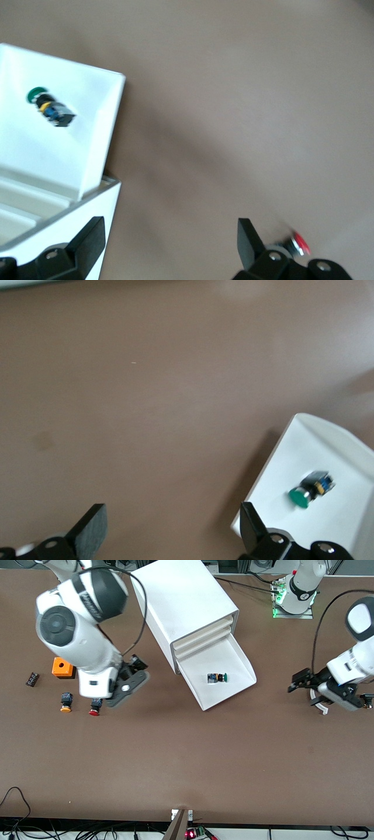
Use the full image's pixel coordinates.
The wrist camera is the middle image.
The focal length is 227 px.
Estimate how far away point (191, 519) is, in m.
0.442
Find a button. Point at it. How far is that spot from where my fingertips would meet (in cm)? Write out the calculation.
Where the fingertips would meet: pixel (174, 508), depth ≈ 16.4 cm
Button: pixel (310, 492), depth ≈ 45.7 cm
Ahead = object depth - fingertip depth = 45.7 - 16.4 = 29.3 cm
Right of the fingertips ≈ 25.8 cm
Down from the fingertips ≈ 7.9 cm
Distance = sqrt(ahead^2 + right^2 + down^2) = sqrt(29.3^2 + 25.8^2 + 7.9^2) = 39.8 cm
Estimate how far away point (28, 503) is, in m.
0.373
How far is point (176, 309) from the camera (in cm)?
50.7
